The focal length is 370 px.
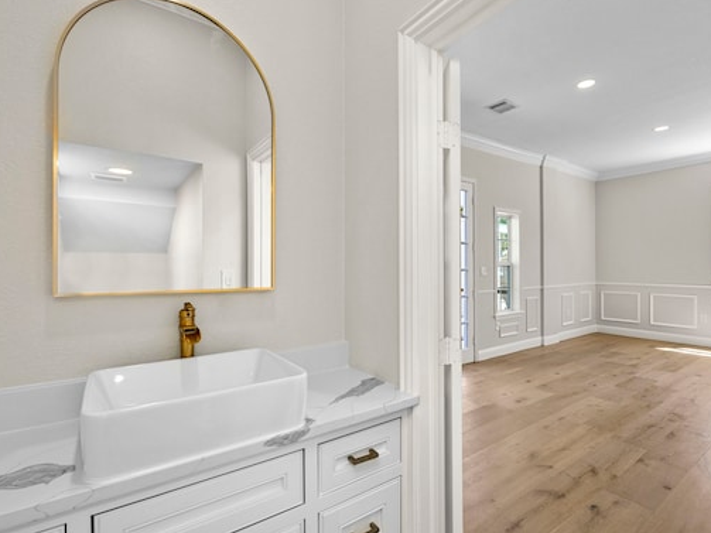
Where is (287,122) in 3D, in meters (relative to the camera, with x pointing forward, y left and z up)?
(1.58, 0.28, 0.61)

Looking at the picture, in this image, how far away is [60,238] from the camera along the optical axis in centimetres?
118

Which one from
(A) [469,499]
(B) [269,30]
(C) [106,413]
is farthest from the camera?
(A) [469,499]

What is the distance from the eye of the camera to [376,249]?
4.92 feet

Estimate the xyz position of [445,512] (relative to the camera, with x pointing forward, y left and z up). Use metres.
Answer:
(1.38, -0.35, -0.94)

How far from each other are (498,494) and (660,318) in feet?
18.6

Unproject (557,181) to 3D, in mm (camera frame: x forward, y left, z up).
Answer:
(5800, -3258, 1360)

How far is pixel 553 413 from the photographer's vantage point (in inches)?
121

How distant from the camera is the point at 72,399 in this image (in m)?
1.17

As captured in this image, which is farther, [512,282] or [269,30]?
[512,282]

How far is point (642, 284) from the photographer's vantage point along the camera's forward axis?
602cm

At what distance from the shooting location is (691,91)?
3.32m

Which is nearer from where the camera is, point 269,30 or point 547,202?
point 269,30

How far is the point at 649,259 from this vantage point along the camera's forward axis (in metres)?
5.94

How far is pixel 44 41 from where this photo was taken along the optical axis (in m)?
1.17

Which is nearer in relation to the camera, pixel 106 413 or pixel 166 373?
pixel 106 413

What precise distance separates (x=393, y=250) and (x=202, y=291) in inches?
28.8

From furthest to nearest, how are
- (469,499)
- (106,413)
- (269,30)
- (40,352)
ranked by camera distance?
1. (469,499)
2. (269,30)
3. (40,352)
4. (106,413)

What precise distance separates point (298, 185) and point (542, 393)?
10.7 ft

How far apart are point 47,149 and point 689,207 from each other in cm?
750

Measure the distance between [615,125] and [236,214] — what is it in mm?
4651

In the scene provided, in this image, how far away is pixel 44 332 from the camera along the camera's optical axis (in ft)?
3.82

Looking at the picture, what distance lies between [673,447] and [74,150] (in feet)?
12.2
